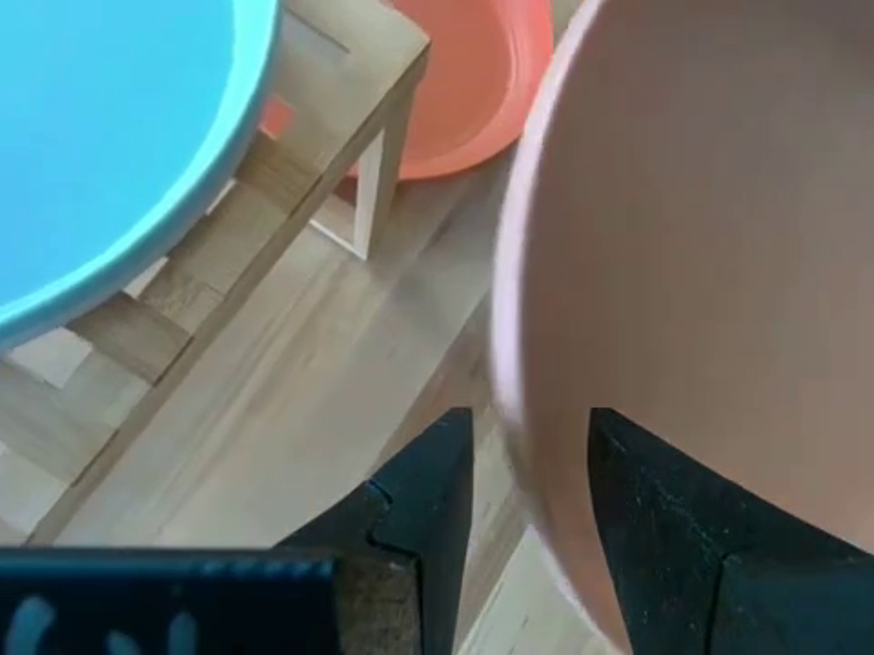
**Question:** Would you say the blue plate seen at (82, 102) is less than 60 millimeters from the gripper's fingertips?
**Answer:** Nope

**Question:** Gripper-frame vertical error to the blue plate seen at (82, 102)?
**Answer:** Up: 59 millimeters

